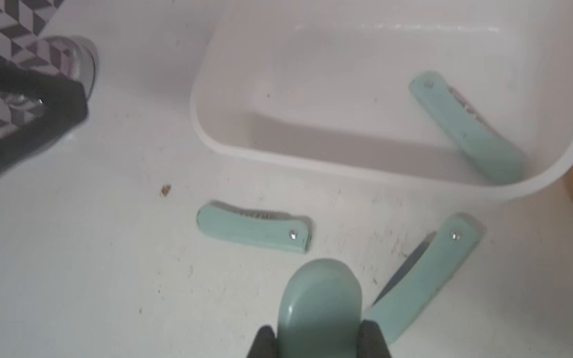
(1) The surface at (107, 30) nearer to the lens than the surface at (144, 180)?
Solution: No.
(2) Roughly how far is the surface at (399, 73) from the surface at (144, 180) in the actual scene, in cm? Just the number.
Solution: 23.6
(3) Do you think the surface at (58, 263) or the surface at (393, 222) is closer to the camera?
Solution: surface at (393, 222)
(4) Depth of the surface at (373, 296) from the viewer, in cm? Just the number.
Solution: 23.5
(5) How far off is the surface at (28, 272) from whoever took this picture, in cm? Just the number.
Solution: 31.6
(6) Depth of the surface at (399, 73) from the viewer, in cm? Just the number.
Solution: 27.6
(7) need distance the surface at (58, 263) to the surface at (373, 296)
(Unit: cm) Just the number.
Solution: 26.5
